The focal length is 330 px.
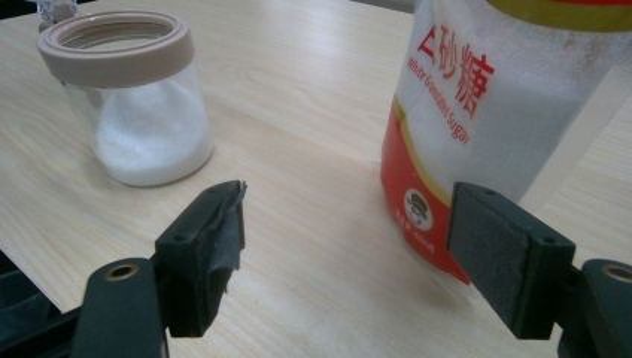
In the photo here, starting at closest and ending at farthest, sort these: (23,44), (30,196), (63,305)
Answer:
(63,305), (30,196), (23,44)

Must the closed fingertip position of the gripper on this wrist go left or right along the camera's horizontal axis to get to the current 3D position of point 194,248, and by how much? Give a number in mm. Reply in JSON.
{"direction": "left", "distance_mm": 33}

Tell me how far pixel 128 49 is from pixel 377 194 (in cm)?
16.9

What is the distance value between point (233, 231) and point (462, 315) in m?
0.136

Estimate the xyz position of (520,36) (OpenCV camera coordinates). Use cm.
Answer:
(6.2, -4.3, 9.8)

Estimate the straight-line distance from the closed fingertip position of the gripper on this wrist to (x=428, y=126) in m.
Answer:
0.064

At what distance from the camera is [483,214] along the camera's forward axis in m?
0.084

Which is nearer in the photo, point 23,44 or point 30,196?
point 30,196

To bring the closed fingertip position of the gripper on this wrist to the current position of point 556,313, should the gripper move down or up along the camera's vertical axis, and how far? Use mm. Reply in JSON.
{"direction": "down", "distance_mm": 22}

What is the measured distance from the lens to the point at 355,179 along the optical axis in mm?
236

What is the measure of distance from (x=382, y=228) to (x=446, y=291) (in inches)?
1.99

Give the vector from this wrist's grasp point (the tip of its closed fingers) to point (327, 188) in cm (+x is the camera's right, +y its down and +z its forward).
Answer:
(-0.1, 0.0, 11.6)

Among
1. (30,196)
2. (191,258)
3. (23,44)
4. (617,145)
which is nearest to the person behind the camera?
(191,258)

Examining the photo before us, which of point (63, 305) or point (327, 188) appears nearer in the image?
point (63, 305)

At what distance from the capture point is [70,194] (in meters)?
0.217

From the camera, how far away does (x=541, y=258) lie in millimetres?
66

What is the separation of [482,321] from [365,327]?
0.195 ft

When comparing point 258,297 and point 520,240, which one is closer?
point 520,240

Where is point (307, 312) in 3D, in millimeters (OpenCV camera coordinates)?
(-4, 67, 163)

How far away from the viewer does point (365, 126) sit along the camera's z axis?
286mm

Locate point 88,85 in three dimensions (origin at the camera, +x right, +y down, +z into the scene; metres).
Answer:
(-0.117, -0.048, 0.166)

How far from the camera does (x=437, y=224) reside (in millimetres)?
157

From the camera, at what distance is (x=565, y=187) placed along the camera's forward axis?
23.7cm

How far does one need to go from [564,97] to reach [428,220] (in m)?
0.082

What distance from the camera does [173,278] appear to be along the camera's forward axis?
0.066 meters

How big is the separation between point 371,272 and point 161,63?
16.1cm

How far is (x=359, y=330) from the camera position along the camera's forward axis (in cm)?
15.7
